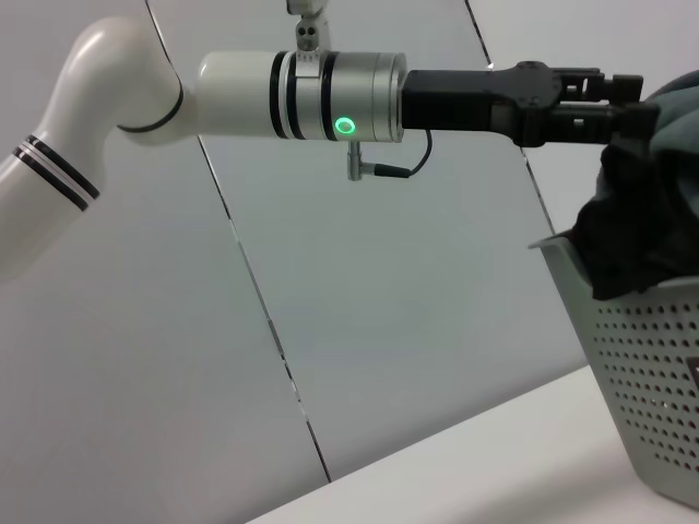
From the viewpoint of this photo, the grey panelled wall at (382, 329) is 80.3 cm away.
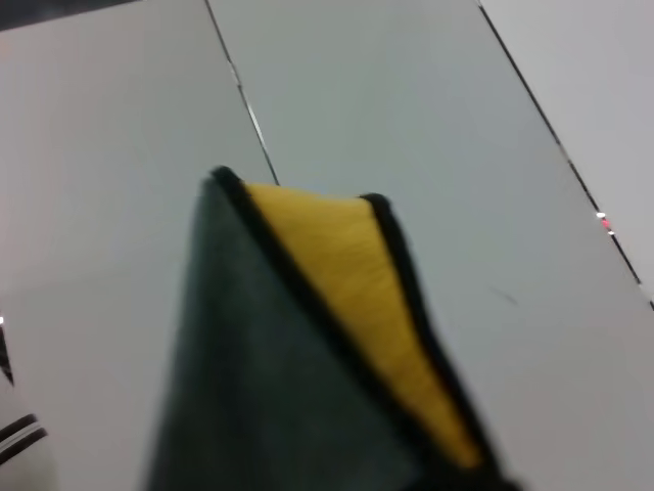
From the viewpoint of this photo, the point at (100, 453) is 70.6 cm away.
